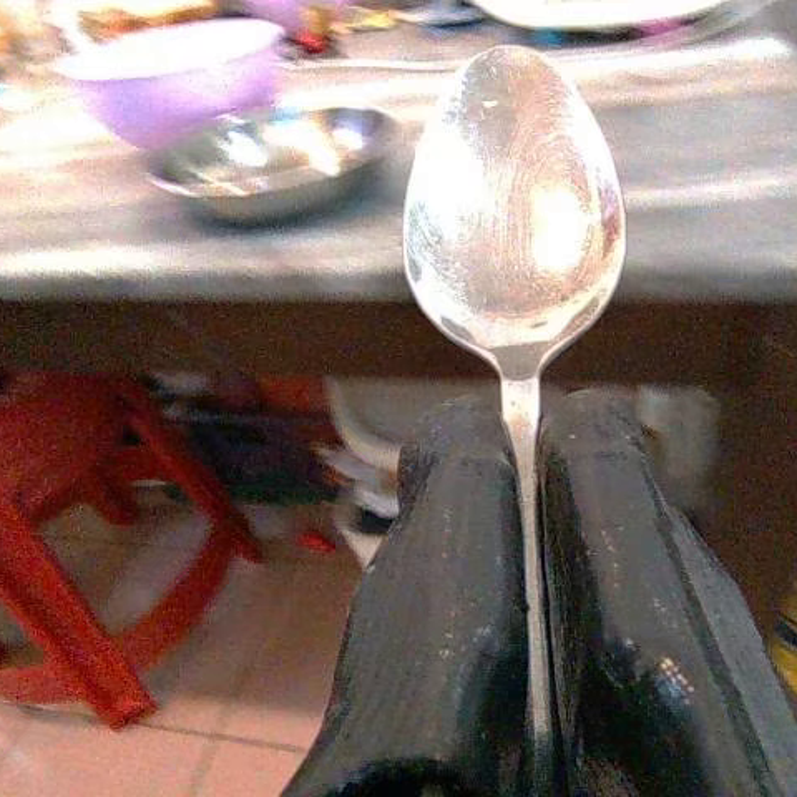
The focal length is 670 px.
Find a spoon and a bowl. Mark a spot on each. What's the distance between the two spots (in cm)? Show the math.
Spoon: at (513, 203), depth ≈ 11.5 cm
Bowl: at (271, 165), depth ≈ 42.3 cm
Difference across the image ≈ 17.2 cm
Depth difference = 42.3 - 11.5 = 30.8 cm
Distance = sqrt(difference across the image^2 + depth difference^2) = sqrt(17.2^2 + 30.8^2) = 35.3 cm
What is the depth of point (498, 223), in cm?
11.6
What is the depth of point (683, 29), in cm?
57.5
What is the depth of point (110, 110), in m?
0.431
